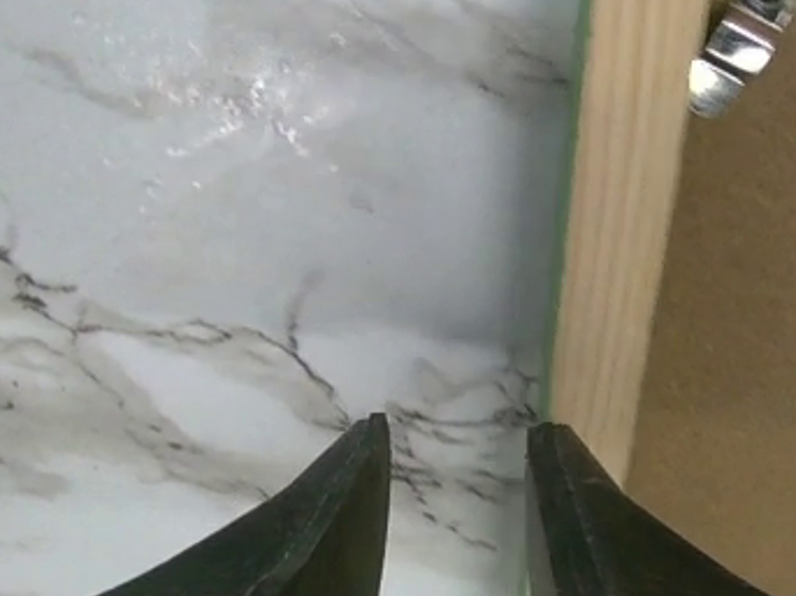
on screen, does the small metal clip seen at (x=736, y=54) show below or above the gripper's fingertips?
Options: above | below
above
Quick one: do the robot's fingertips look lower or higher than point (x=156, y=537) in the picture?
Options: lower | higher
higher
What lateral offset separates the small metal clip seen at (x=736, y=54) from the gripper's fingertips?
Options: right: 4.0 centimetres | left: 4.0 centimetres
right: 4.0 centimetres
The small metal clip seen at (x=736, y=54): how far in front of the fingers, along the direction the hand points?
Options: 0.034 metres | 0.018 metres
0.034 metres
